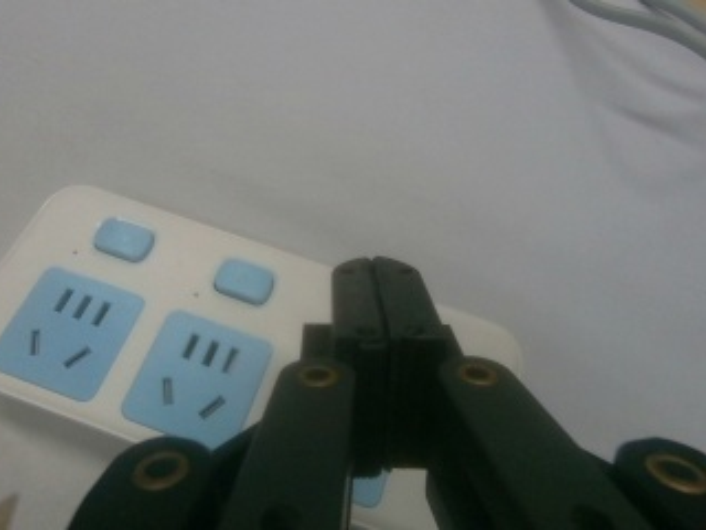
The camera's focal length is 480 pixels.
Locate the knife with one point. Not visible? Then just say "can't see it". can't see it
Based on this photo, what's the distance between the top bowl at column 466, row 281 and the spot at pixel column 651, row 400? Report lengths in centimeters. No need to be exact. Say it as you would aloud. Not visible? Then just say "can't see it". can't see it
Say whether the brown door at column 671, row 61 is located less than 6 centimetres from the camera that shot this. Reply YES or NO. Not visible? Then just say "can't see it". can't see it
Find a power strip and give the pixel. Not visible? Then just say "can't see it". column 82, row 321
